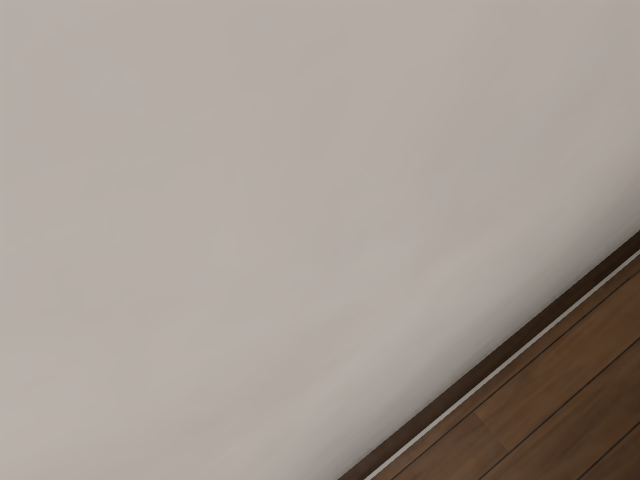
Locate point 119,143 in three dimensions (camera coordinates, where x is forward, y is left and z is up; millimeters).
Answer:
(49, 33, 16)

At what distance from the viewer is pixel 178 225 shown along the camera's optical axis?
0.064 m

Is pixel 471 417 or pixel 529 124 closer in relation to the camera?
pixel 529 124

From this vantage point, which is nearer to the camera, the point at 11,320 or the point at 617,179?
the point at 11,320

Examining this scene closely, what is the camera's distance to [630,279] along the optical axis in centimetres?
103.7

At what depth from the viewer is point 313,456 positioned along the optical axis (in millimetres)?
376

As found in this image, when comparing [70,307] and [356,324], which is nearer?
[70,307]

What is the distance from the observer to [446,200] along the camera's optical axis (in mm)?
124

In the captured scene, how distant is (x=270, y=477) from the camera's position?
0.310 m

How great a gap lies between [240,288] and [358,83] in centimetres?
6.3

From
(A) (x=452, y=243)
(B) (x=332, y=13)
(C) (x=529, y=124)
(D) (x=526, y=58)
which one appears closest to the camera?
(B) (x=332, y=13)

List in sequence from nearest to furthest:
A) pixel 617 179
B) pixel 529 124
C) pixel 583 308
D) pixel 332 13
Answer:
1. pixel 332 13
2. pixel 529 124
3. pixel 617 179
4. pixel 583 308

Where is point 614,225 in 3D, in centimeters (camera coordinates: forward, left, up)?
(53.6, -52.8, 2.6)

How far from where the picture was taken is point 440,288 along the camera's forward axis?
0.201 meters

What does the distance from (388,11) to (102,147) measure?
2.29 inches

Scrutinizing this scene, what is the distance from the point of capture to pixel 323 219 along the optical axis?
0.292 feet

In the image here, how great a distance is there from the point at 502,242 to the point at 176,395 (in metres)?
0.215

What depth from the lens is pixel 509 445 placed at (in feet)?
2.931

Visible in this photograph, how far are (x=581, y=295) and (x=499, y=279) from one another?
1.077 m

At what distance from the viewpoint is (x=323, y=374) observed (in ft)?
0.606

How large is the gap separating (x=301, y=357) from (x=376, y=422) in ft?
1.493

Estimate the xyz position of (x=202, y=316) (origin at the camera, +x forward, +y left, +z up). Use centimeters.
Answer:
(8.8, 3.5, -2.2)

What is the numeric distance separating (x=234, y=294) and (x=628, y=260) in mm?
1368
